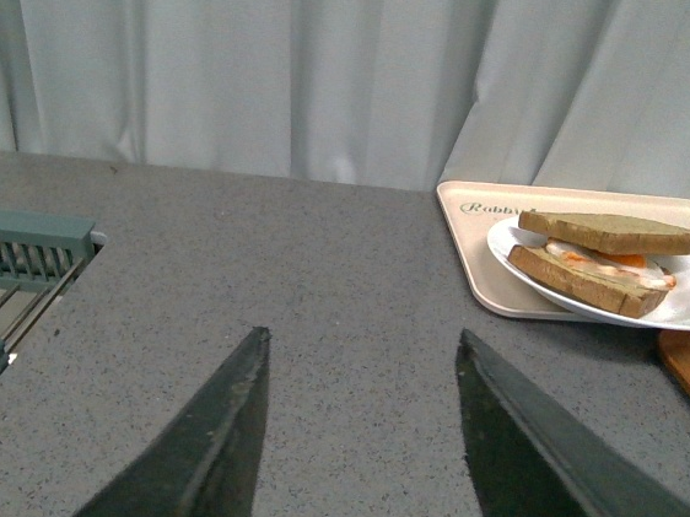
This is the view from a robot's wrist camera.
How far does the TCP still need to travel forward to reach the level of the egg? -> 298 mm
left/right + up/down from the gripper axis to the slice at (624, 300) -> Right by 250 mm / down by 169 mm
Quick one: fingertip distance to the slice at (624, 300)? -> 393 mm
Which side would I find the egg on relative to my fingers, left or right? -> Right
